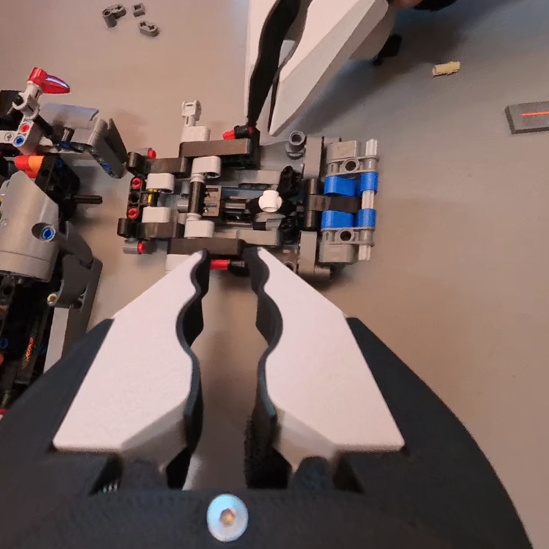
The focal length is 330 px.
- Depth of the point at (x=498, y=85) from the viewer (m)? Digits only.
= 0.203
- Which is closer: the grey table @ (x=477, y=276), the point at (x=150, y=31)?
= grey table @ (x=477, y=276)
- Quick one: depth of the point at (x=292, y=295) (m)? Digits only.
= 0.105
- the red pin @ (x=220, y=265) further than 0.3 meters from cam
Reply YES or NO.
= NO.
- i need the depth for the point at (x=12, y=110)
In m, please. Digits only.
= 0.168
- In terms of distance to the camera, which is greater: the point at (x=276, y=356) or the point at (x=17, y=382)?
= point at (x=17, y=382)
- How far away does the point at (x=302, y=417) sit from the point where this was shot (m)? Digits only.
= 0.068
